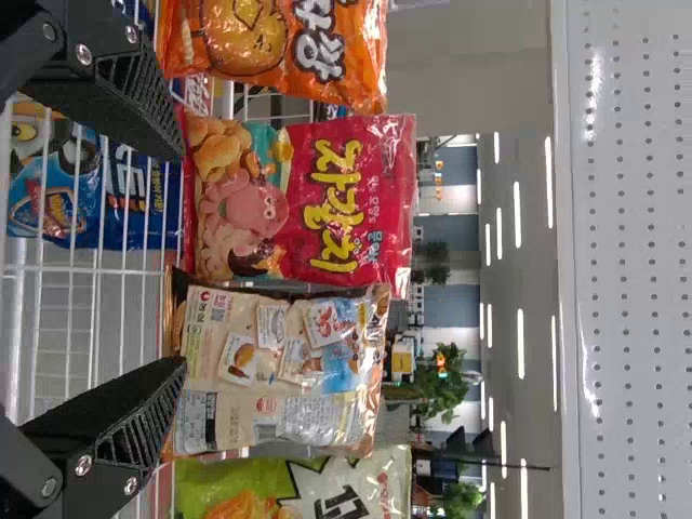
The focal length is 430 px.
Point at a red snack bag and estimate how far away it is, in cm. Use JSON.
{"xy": [306, 202], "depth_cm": 38.7}
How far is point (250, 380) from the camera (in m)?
0.361
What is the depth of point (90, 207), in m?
0.390
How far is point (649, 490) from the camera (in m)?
0.377
